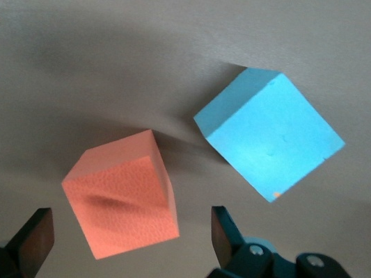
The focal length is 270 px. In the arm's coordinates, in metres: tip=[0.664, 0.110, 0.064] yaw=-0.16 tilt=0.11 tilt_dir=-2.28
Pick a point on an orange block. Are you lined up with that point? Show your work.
Orange block: pixel (122, 199)
Spot straight below the gripper: (133, 205)
Offset right in the image ≈ -0.007 m
Offset up in the image ≈ 0.004 m
Image right, in the arm's axes = (cos(yaw), sin(yaw)) = (cos(-0.16), sin(-0.16)) = (0.987, -0.159)
Image up, in the arm's axes = (-sin(yaw), cos(yaw)) = (0.159, 0.987)
Move = offset right * image right + offset up * image up = -0.007 * (0.987, -0.159) + 0.004 * (0.159, 0.987) = (-0.006, 0.005) m
Target = tip + move = (0.664, 0.110) + (-0.006, 0.005) = (0.658, 0.115) m
Distance to move = sqrt((-0.006)^2 + 0.005^2) = 0.008 m
Lined up (within 0.02 m)? 0.008 < 0.02, so yes
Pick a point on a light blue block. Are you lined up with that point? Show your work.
Light blue block: pixel (269, 139)
Spot straight below the gripper: (133, 205)
Offset right in the image ≈ 0.083 m
Offset up in the image ≈ 0.042 m
Image right, in the arm's axes = (cos(yaw), sin(yaw)) = (cos(-0.16), sin(-0.16)) = (0.987, -0.159)
Image up, in the arm's axes = (-sin(yaw), cos(yaw)) = (0.159, 0.987)
Move = offset right * image right + offset up * image up = 0.083 * (0.987, -0.159) + 0.042 * (0.159, 0.987) = (0.089, 0.028) m
Target = tip + move = (0.664, 0.110) + (0.089, 0.028) = (0.753, 0.138) m
Distance to move = sqrt(0.089^2 + 0.028^2) = 0.093 m
Lined up (within 0.02 m)? 0.093 >= 0.02, so no
